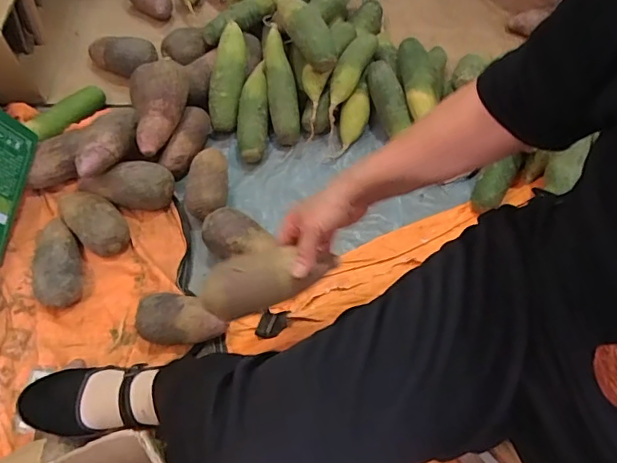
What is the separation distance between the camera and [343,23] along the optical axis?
3.296ft

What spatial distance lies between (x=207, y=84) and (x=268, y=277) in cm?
54.1

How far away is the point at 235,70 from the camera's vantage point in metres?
0.940

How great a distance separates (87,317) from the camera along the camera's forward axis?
2.528 ft

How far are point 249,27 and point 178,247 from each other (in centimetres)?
47.5

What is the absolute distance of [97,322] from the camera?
76.9cm

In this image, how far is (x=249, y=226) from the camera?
0.784m

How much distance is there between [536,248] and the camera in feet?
1.344

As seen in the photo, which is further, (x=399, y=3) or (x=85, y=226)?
(x=399, y=3)

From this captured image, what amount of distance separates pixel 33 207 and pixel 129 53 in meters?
0.344

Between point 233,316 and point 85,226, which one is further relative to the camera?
point 85,226

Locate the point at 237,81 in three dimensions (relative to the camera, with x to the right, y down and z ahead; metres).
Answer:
(-0.135, -0.284, 0.949)

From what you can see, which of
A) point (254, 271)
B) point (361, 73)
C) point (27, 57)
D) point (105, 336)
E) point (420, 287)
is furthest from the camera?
point (27, 57)

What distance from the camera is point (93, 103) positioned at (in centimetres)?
95.5

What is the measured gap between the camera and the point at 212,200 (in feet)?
2.675

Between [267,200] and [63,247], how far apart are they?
33.7 cm

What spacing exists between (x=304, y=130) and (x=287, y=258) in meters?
0.462

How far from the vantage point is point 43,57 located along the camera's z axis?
1.029 metres

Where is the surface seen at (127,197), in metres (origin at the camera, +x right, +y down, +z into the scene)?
(-0.298, -0.056, 0.823)

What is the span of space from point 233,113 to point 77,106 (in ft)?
0.950

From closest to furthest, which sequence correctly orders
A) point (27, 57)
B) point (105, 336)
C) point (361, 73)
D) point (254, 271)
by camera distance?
point (254, 271) < point (105, 336) < point (361, 73) < point (27, 57)

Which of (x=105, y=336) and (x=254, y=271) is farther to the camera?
(x=105, y=336)

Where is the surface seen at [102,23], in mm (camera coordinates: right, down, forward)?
(-459, -463, 1115)
